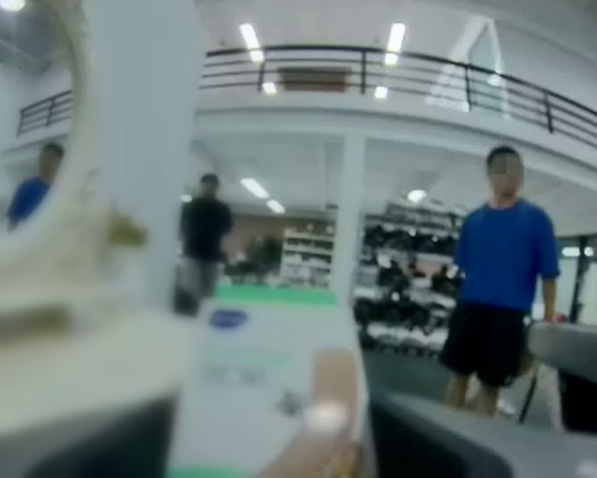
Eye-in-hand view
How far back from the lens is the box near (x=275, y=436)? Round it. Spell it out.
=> Seven centimetres.
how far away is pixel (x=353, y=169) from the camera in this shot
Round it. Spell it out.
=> Two hundred eighty-two centimetres.
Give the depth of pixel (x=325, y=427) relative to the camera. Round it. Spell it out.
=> Seven centimetres.
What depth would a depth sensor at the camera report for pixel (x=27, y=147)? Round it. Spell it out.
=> Two hundred twenty-five centimetres.
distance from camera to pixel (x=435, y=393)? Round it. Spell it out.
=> One hundred ninety-five centimetres.
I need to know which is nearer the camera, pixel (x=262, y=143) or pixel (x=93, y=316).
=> Pixel (x=93, y=316).
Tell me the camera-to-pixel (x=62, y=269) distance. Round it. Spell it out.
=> Fifty-one centimetres.
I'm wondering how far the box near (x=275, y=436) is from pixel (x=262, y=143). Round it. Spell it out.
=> Three hundred sixty-eight centimetres.
